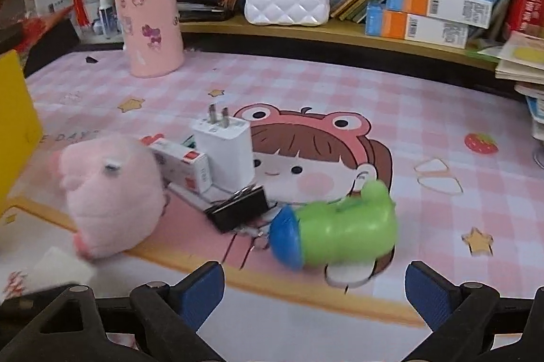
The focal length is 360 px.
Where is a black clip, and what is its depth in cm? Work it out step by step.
Location: (240, 213)
Edges: (211, 223), (266, 196)
Apparent size = √((266 − 211)² + (223 − 196)²) = 61 px
True size ≈ 4.3 cm
Depth = focal length × true size ÷ apparent size = 360 × 4.3 ÷ 61 = 25.4 cm
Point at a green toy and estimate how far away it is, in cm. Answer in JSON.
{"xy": [342, 230], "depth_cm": 20.0}
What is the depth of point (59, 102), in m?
0.41
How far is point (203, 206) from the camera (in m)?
0.26
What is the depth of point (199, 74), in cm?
45.2
